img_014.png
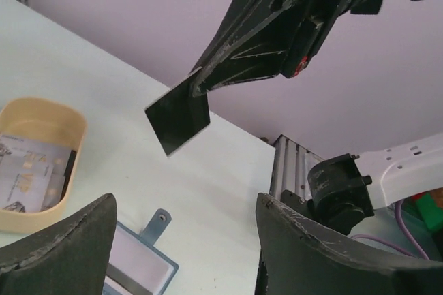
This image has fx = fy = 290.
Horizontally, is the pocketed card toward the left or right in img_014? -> Left.
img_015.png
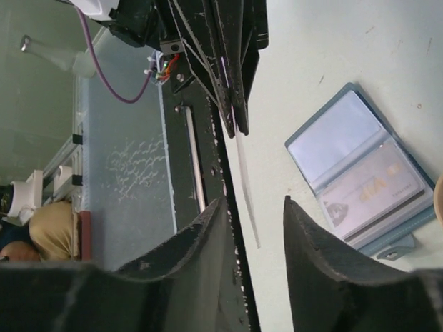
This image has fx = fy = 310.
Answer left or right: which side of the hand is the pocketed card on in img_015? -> Right.
